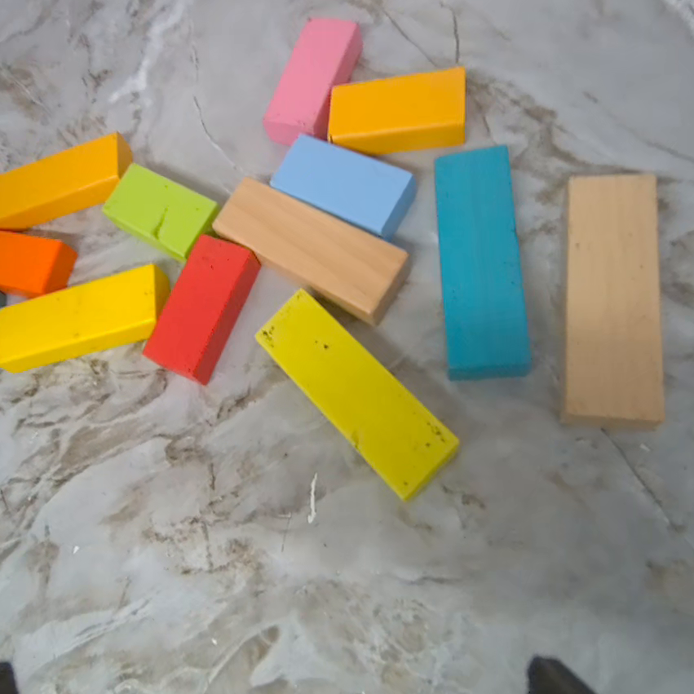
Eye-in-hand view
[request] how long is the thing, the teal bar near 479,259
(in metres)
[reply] I'd put the teal bar near 479,259 at 0.090 metres.
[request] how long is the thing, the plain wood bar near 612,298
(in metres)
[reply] I'd put the plain wood bar near 612,298 at 0.090 metres.
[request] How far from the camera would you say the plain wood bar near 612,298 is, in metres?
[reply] 0.194 metres.
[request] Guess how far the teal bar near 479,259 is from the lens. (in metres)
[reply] 0.213 metres.
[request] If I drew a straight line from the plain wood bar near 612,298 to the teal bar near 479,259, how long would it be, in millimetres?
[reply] Close to 47 millimetres.
